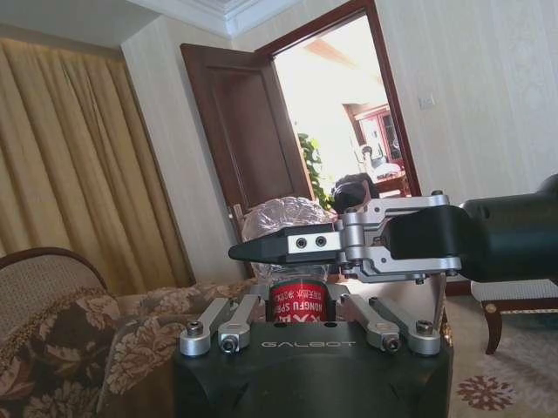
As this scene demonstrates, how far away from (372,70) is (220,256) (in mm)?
1696

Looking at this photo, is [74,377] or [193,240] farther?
[193,240]

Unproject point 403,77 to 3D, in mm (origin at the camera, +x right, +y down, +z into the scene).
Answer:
(774, -861, 2149)

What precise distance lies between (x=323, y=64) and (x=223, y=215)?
143.8 centimetres

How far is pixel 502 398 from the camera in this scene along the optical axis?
52.69 inches

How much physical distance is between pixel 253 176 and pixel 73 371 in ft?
4.75

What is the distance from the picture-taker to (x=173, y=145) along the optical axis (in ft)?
7.45

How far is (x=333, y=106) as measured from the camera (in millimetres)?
2876

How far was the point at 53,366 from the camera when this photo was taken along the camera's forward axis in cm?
121.9

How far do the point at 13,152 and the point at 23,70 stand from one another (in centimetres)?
56.0

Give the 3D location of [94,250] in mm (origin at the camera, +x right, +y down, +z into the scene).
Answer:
(-1244, 246, 2291)

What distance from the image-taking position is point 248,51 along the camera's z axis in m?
2.64

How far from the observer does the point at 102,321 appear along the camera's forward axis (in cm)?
138.7

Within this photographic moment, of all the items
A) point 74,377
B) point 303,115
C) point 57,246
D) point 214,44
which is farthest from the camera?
point 303,115

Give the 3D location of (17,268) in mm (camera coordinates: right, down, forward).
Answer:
(-1109, 232, 1436)

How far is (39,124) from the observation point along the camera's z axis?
2.16 meters

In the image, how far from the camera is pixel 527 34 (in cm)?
180.1

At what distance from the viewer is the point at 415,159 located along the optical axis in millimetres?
2228

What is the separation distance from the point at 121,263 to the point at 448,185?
88.88 inches

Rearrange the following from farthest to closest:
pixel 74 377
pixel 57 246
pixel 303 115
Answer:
pixel 303 115
pixel 57 246
pixel 74 377

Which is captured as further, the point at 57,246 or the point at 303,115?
the point at 303,115

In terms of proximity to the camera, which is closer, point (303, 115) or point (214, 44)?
point (214, 44)

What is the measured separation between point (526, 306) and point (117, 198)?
8.529 ft
